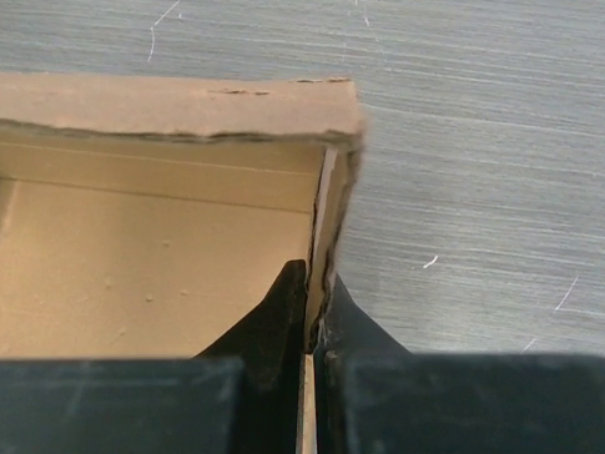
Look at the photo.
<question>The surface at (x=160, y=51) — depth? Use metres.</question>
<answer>0.370</answer>
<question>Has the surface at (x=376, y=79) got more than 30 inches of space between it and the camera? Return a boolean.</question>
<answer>False</answer>
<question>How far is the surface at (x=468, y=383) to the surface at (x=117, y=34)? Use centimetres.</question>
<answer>40.7</answer>
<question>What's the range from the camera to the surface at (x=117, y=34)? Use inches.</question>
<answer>14.7</answer>
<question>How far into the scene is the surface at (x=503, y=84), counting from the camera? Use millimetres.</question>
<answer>356</answer>
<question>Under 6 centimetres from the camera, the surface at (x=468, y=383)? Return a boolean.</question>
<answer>True</answer>
